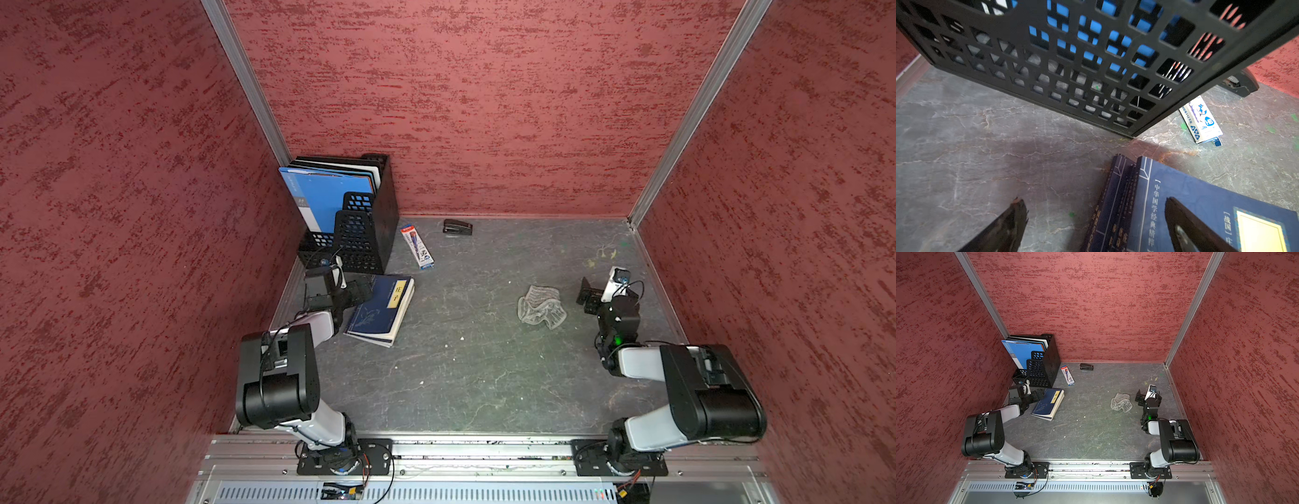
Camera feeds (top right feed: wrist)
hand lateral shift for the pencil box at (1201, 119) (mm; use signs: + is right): 176
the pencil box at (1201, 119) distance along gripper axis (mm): 152
